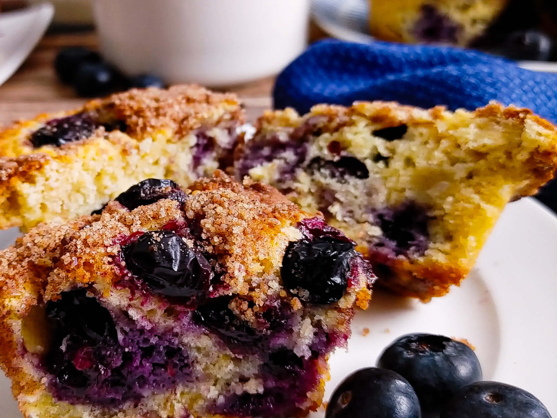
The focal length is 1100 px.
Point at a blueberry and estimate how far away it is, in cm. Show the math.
Position in the image: (432, 367)
Edges: (383, 352), (480, 379)
Apparent span = √((480 − 383)² + (379 − 352)²) = 101 px
True span ≈ 1.8 cm
Distance from the camera = focal length × true span / apparent span = 1100 × 1.8 / 101 = 19.6 cm
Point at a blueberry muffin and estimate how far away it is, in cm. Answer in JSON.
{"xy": [174, 312], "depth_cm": 20.0}
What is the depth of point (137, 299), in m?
0.198
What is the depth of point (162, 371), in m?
0.203
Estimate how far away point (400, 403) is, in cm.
18.9
